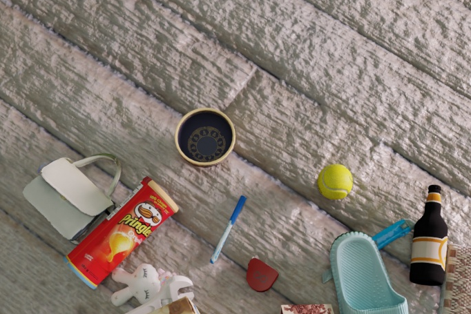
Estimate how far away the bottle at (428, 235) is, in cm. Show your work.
Edge pixels: (433, 184), (426, 285)
Real size across the line of sight ≈ 18.3 cm
Size in pixels = √((433 - 426)² + (285 - 184)²) = 101 px
Focal length ≈ 630 px
Depth = focal length · real size / size in pixels = 630 · 18.3 / 101 = 114.1 cm
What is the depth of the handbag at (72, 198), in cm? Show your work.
Edge pixels: (46, 219), (113, 154)
Real size across the line of sight ≈ 17.5 cm
Size in pixels = √((113 - 46)² + (219 - 154)²) = 93 px
Depth = focal length · real size / size in pixels = 630 · 17.5 / 93 = 118.5 cm
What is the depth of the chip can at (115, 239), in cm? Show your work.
Edge pixels: (164, 190), (78, 277)
Real size across the line of sight ≈ 22.3 cm
Size in pixels = √((164 - 78)² + (277 - 190)²) = 122 px
Depth = focal length · real size / size in pixels = 630 · 22.3 / 122 = 115.2 cm
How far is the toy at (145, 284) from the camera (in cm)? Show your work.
Edge pixels: (112, 278), (172, 273)
Real size across the line of sight ≈ 11.1 cm
Size in pixels = √((172 - 112)² + (278 - 273)²) = 60 px
Depth = focal length · real size / size in pixels = 630 · 11.1 / 60 = 116.5 cm
